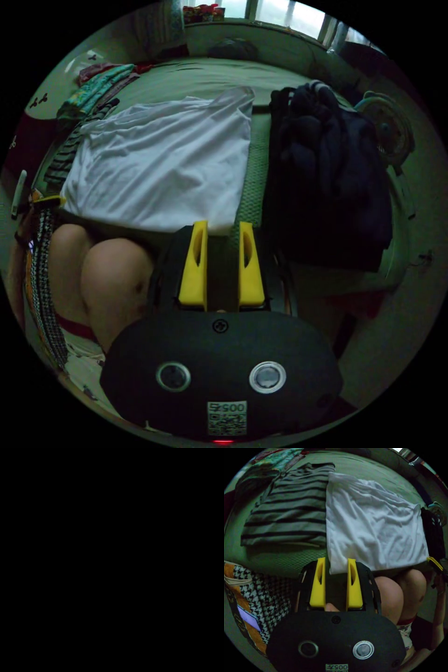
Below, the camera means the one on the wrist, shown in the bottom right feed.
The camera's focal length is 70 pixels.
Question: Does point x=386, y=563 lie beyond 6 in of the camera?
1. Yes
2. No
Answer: 1

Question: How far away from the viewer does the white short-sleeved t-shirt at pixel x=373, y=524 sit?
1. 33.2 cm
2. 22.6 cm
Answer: 2

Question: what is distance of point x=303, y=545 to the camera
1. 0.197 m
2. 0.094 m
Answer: 1

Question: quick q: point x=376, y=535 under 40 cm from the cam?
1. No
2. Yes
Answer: 2

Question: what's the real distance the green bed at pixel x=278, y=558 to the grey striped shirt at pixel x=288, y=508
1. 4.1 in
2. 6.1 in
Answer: 2

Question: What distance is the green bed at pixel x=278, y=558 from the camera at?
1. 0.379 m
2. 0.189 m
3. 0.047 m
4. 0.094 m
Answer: 2

